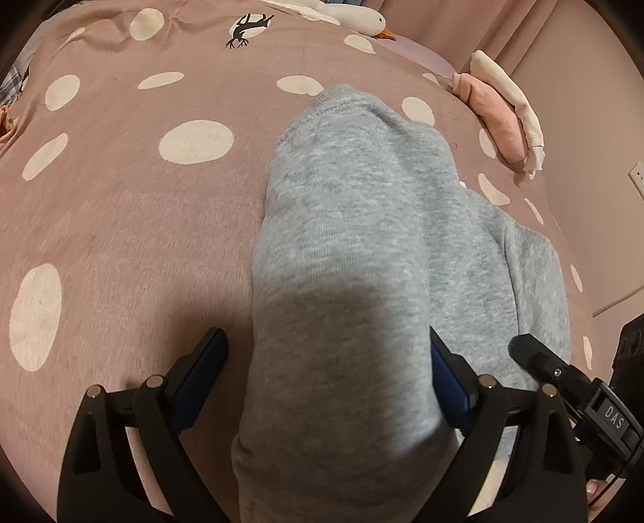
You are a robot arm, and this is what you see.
<question>Which would the camera see as farther away: the bed at [120, 225] or the grey garment at [354, 257]?</question>
<answer>the bed</answer>
<question>State how much farther from the camera point [218, 295] is than point [303, 334].</question>
<answer>44 mm</answer>
<question>Which one's nearer, point [432, 230] or point [397, 315]?</question>
<answer>point [397, 315]</answer>
<question>Which is nearer to the camera, would you say: point [475, 396] or point [169, 241]?</question>
<answer>point [475, 396]</answer>
<question>Camera distance of point [312, 287]?</question>
<answer>80 mm</answer>
<question>What's the straight distance from the grey garment at [354, 257] over to the bed at [120, 225]?</question>
<answer>143 mm</answer>
<question>Measure the straight-line distance from point [218, 295] to point [169, 241].</question>
<answer>47 mm</answer>
